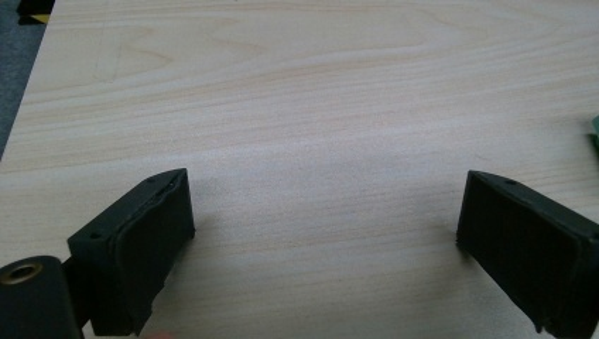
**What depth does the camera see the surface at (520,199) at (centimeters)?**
6.8 cm

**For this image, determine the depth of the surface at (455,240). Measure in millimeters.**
98 mm

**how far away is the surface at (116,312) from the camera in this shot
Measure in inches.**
2.4 in

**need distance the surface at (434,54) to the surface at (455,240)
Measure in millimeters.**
85 mm

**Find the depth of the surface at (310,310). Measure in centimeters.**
9.0 cm

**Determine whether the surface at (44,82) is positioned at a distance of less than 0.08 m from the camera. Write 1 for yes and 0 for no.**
0

